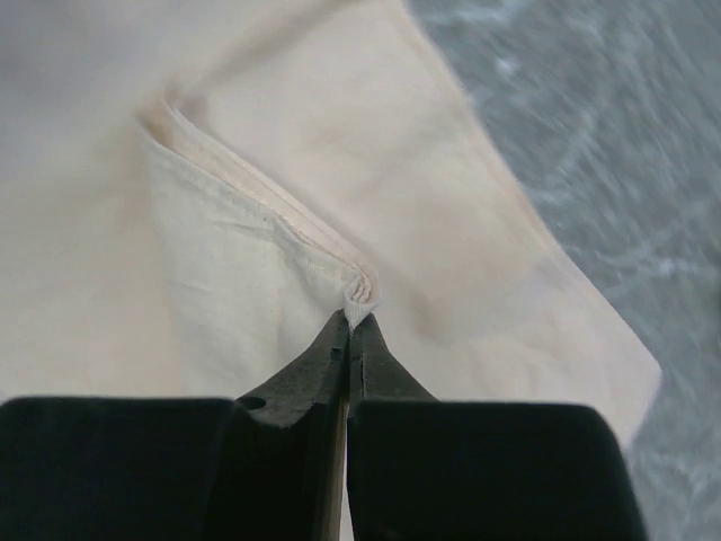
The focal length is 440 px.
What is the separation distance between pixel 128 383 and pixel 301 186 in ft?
0.461

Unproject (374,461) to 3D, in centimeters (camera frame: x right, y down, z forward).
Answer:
(0.0, 1.3, 3.1)

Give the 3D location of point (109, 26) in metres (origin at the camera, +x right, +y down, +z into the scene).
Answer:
(-0.134, -0.124, 0.225)

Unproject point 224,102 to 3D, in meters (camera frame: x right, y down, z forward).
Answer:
(-0.078, -0.089, 0.236)

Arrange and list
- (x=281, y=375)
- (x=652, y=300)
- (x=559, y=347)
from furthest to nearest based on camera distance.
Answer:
(x=652, y=300) > (x=559, y=347) > (x=281, y=375)

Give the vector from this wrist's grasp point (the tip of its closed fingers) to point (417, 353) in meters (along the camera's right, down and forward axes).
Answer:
(0.036, 0.037, 0.138)

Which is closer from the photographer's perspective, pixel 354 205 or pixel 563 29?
pixel 354 205

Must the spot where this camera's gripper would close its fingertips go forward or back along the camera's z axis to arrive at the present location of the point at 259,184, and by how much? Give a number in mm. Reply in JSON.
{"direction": "forward", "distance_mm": 91}

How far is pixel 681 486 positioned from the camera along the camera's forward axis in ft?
1.353

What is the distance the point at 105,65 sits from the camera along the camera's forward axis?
0.725ft

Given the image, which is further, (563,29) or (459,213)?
(563,29)

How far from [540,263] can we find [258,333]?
18.2 centimetres

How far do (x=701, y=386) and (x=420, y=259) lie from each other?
33.9 centimetres

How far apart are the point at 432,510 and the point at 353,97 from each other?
0.811ft

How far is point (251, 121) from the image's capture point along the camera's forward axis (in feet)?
0.793

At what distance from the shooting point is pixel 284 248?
230 millimetres

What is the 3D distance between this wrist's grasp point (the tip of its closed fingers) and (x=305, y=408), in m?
0.080

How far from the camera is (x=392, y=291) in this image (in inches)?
10.94

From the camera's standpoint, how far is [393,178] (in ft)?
0.865

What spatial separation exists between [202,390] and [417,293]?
0.138 metres

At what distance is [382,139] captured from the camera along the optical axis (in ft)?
0.838

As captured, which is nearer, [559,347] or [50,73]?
[50,73]

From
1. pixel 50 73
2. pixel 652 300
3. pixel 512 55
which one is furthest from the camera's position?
pixel 652 300

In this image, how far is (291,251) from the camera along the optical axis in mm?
228

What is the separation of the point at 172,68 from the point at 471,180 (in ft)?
0.577

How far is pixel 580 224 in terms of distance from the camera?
1.223 ft

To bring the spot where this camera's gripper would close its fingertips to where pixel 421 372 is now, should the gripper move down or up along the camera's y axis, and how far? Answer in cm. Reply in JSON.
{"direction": "down", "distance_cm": 4.9}
